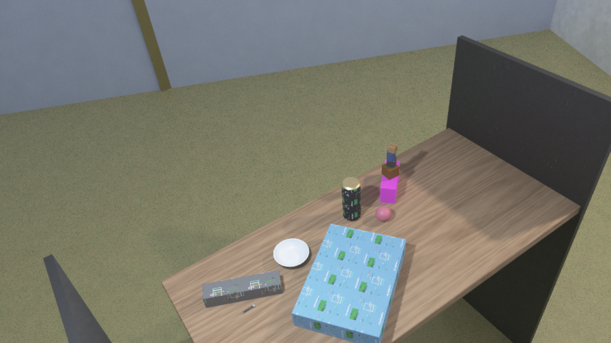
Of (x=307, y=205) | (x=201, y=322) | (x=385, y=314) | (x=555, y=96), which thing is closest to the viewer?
(x=385, y=314)

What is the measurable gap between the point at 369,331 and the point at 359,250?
0.23 meters

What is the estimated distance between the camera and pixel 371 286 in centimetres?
116.7

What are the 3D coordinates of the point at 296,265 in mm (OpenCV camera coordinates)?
(-24, 250, 1275)

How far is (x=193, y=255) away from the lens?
2425 mm

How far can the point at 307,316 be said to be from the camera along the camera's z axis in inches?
44.10

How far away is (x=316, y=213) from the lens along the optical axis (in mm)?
1445

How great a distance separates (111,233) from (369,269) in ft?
6.04

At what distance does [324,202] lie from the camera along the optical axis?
1.48m

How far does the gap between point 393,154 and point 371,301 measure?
1.472 feet

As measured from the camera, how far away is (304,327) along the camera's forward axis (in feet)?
3.79

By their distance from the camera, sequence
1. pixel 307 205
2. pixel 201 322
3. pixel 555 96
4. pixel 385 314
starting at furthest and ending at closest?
pixel 307 205
pixel 555 96
pixel 201 322
pixel 385 314

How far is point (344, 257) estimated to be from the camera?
1242 mm

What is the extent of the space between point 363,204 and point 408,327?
0.42 metres

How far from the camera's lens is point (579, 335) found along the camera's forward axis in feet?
6.32

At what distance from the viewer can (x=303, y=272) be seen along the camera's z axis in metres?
1.28

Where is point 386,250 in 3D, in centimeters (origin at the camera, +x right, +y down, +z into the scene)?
(20.9, 20.4, 124.8)

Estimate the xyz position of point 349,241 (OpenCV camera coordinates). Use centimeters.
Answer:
(11.7, 18.7, 128.0)

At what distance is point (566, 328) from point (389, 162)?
1178 millimetres

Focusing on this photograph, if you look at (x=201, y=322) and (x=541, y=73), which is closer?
(x=201, y=322)

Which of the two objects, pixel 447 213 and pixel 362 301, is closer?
pixel 362 301

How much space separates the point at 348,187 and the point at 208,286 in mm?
451
